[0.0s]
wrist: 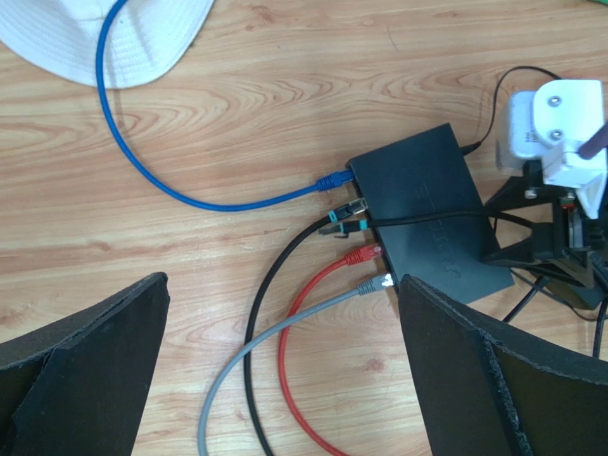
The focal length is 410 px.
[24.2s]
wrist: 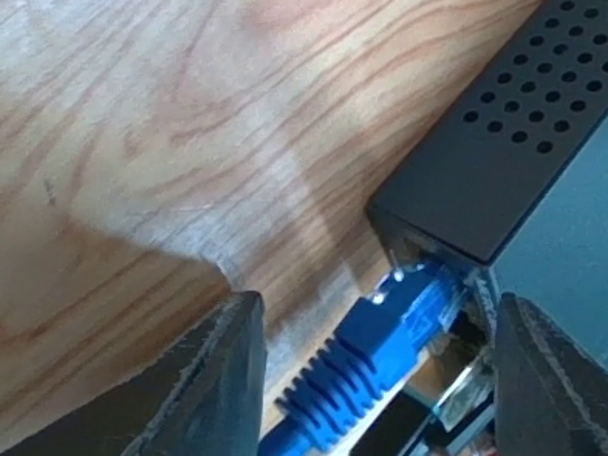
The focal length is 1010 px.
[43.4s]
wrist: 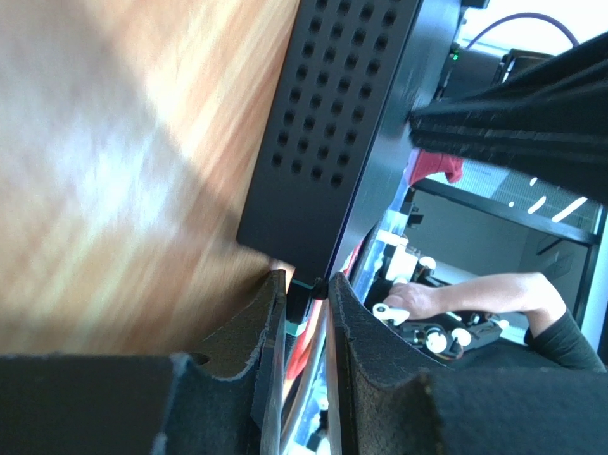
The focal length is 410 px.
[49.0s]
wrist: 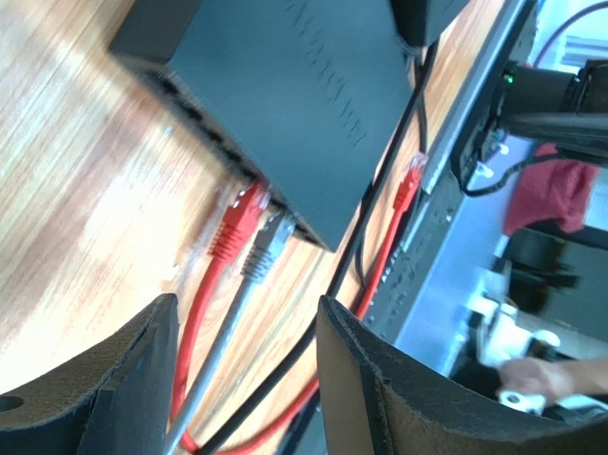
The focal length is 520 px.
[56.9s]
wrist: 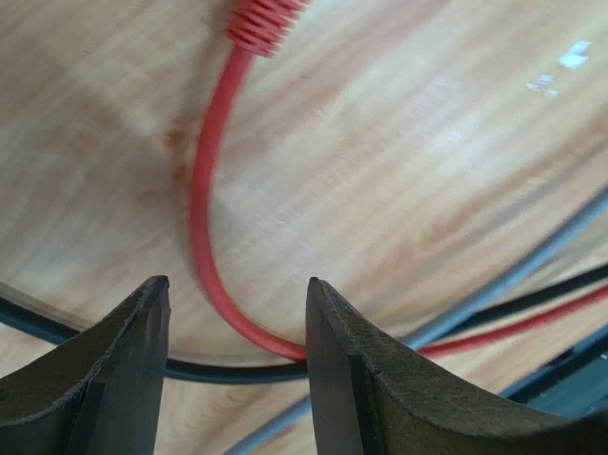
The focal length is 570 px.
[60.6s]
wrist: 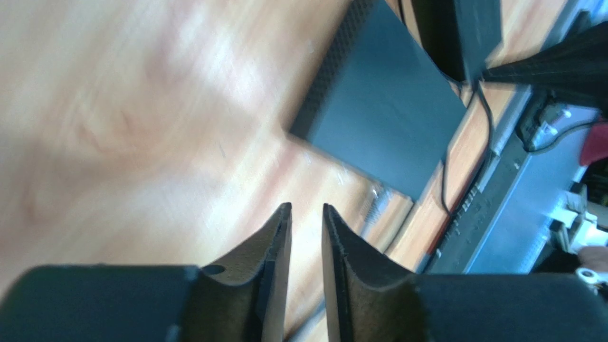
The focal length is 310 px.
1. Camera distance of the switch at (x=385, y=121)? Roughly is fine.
Around 218 millimetres.
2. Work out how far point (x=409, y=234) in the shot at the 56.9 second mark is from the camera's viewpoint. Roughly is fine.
Around 208 millimetres.
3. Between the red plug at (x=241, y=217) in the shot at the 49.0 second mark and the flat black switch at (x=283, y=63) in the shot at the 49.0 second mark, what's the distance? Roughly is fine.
Around 60 millimetres.
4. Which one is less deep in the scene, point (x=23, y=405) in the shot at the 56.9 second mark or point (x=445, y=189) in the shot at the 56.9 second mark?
Point (x=23, y=405) in the shot at the 56.9 second mark.
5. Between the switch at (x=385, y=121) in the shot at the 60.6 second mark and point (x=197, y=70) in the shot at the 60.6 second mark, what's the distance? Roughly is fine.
Around 128 millimetres.
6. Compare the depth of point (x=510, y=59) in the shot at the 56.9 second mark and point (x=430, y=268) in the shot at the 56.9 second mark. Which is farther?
Point (x=430, y=268) in the shot at the 56.9 second mark.
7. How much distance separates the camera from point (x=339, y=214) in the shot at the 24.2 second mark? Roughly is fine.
Around 162 millimetres.
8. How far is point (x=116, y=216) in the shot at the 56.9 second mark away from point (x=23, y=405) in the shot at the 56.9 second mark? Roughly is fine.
Around 89 millimetres.
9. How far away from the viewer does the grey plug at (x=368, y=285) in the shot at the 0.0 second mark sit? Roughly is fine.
Around 370 millimetres.
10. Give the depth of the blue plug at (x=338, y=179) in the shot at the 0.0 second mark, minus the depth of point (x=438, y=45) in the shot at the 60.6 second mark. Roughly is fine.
134 millimetres.
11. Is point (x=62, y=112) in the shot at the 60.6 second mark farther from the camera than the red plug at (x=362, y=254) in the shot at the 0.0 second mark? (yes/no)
No.
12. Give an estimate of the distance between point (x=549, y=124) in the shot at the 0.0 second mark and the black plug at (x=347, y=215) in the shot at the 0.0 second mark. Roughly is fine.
Around 185 millimetres.
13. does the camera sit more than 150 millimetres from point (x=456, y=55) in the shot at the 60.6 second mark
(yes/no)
Yes.
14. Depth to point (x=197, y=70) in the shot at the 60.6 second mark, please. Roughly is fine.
Around 155 millimetres.
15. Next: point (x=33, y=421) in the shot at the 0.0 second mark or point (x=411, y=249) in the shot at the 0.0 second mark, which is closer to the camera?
Point (x=33, y=421) in the shot at the 0.0 second mark.
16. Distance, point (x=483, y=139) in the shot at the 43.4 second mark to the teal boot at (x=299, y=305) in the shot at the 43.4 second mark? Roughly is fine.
Around 79 millimetres.
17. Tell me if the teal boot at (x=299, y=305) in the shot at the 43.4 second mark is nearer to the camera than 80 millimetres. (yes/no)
No.
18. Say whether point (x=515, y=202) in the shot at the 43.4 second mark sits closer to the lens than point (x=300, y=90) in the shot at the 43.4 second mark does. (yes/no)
No.
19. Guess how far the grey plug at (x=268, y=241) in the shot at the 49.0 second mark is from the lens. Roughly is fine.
Around 226 millimetres.
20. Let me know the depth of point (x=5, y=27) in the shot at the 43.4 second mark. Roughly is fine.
Around 35 millimetres.
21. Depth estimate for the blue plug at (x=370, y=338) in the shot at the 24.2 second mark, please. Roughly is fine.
Around 155 millimetres.
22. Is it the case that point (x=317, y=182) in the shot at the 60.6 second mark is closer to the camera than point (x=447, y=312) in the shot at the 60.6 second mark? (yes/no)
No.
